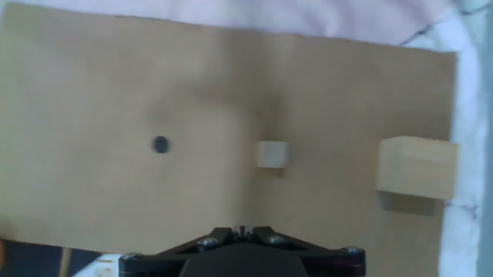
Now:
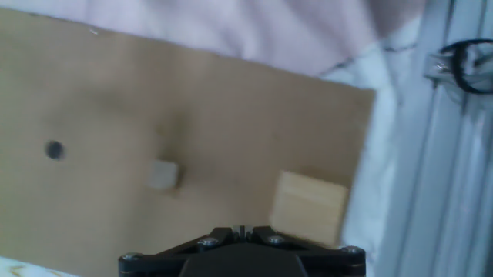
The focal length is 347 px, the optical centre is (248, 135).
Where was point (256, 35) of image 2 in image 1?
[337, 12]
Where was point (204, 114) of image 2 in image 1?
[297, 94]
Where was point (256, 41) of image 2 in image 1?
[337, 19]
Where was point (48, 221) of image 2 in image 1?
[163, 213]
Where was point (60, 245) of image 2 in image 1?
[178, 235]
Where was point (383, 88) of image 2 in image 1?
[464, 49]
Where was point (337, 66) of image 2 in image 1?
[417, 33]
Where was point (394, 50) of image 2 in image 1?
[469, 13]
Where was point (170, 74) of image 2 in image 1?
[260, 59]
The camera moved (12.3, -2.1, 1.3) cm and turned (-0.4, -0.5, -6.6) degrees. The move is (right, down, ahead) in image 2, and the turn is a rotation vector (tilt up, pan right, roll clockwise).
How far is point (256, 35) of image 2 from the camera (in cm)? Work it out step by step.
In image 1: (337, 12)
Lens distortion: small
With the camera's turn undone = (337, 12) rotated by (0.4, 0.5, 6.6) degrees = (354, 20)
Disparity in x = 354 - 256 = 98 px
Pixels from centre = 354 - 248 = 106 px
Depth = (focal length · move right - pixels from centre · move ahead) / disparity = (347 · 12.3 - 106 · 1.3) / 98 = (4268.1 - 137.8) / 98 = 4130.3 / 98 = 42.1 cm
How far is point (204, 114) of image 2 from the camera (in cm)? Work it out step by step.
In image 1: (297, 94)
Lens distortion: small
With the camera's turn undone = (297, 94) rotated by (0.4, 0.5, 6.6) degrees = (305, 98)
Disparity in x = 305 - 204 = 101 px
Pixels from centre = 305 - 248 = 57 px
Depth = (focal length · move right - pixels from centre · move ahead) / disparity = (347 · 12.3 - 57 · 1.3) / 101 = (4268.1 - 74.1) / 101 = 4194 / 101 = 41.5 cm
